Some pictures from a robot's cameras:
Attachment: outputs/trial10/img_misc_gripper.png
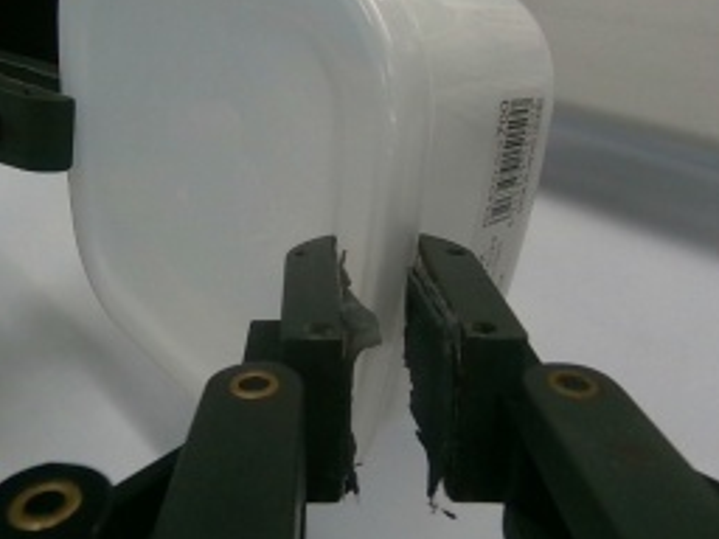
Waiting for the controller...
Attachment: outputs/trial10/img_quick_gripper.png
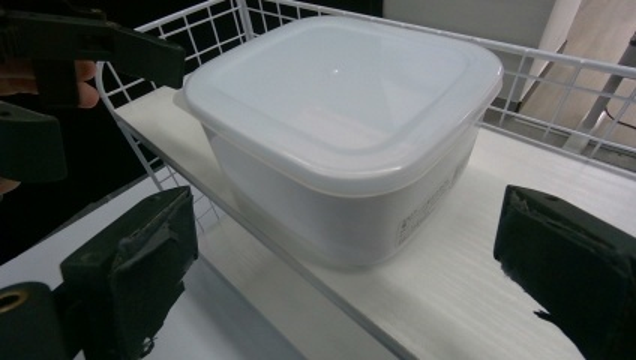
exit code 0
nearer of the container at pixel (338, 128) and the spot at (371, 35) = The container at pixel (338, 128)
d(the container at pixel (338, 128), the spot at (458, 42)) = 3 inches
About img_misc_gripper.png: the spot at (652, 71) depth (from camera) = 11 inches
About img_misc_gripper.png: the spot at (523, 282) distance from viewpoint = 10 inches
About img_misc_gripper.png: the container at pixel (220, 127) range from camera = 6 inches
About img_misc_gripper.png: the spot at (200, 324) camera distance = 7 inches
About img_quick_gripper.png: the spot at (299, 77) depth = 6 inches
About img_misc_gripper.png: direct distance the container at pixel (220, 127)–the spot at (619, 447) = 5 inches
